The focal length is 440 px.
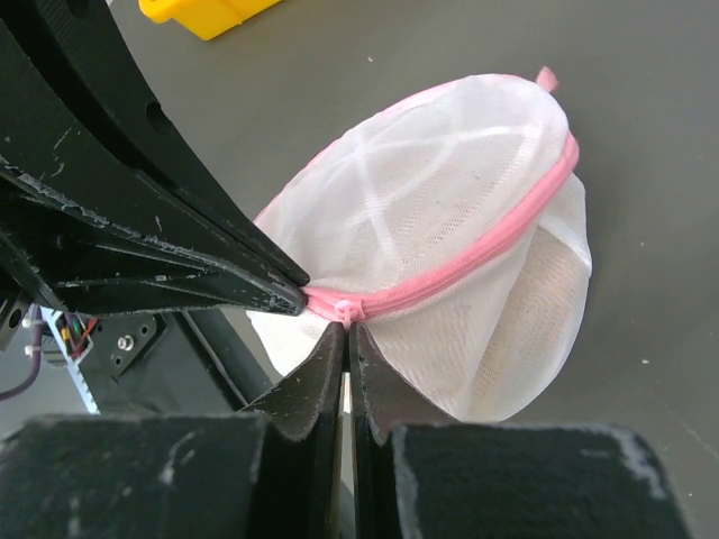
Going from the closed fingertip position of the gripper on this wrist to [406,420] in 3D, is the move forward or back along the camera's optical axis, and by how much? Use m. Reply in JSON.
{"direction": "back", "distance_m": 0.077}

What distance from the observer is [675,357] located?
0.236 meters

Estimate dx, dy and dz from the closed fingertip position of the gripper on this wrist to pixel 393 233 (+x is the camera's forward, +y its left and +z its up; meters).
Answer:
(0.008, -0.016, 0.034)

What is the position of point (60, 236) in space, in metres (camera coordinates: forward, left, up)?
(0.123, 0.084, 0.010)

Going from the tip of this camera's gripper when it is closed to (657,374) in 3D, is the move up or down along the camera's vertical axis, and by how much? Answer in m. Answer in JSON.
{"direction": "down", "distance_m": 0.035}

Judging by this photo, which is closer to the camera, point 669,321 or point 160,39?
point 669,321

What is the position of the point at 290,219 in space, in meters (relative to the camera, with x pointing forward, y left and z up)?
(0.185, 0.029, 0.023)

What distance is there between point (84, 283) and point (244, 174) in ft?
0.818

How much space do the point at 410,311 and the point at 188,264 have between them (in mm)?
74

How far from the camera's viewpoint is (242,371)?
353 millimetres

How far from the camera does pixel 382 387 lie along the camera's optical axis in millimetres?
89

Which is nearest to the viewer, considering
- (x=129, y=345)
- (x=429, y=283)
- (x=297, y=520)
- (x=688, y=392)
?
(x=297, y=520)

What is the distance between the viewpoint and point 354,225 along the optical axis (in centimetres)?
16.6

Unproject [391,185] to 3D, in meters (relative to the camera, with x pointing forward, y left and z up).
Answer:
(0.169, -0.012, 0.033)

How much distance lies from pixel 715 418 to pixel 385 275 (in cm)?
20.5

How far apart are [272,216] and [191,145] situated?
253 mm

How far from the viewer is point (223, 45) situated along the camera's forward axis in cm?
39.7

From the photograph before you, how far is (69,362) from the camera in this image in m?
0.423

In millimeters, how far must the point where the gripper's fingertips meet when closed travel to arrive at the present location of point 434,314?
31

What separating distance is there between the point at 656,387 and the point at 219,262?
239mm

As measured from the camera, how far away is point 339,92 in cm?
34.2

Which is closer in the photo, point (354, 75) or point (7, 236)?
point (7, 236)

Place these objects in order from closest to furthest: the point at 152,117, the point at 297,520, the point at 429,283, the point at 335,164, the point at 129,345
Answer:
the point at 297,520 < the point at 152,117 < the point at 429,283 < the point at 335,164 < the point at 129,345

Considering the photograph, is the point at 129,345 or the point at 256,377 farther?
the point at 129,345

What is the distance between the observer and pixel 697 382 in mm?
230

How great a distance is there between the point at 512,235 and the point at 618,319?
0.482 ft

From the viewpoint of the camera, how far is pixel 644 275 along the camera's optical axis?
0.246 metres
